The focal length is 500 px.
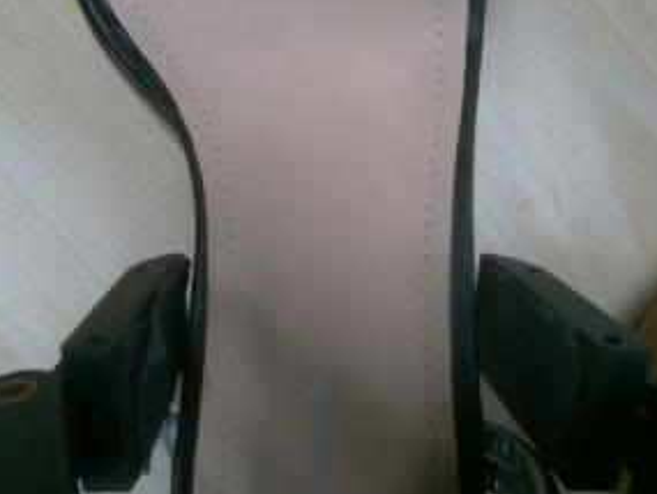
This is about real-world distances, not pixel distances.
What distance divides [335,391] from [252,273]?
2.6 cm

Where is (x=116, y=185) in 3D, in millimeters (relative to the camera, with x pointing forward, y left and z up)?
(117, 51, 15)

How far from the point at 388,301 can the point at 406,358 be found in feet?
0.04

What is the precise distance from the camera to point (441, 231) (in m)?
0.09

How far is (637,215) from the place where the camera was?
4.77 inches

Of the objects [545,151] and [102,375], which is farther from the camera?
[545,151]

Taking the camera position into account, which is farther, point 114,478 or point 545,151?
point 545,151

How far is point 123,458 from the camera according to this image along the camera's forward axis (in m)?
0.07

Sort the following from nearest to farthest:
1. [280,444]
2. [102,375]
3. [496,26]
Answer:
[102,375]
[280,444]
[496,26]

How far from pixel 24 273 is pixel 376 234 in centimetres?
9.0

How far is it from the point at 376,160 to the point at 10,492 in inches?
2.99

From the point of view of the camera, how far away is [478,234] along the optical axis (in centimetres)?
12.1

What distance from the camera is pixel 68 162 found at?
0.382 feet

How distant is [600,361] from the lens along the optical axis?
0.225ft

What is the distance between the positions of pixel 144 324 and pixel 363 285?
0.04 meters

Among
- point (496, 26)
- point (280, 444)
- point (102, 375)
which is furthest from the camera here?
point (496, 26)

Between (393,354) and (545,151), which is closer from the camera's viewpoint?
(393,354)

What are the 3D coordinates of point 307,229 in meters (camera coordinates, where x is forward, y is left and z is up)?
(0.094, 0.004, 0.003)

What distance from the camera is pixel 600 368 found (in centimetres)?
6.9

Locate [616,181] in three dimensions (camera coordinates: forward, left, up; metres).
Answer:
(0.120, -0.065, 0.015)

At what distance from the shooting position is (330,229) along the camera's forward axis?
93 mm

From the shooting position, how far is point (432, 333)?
0.09 m
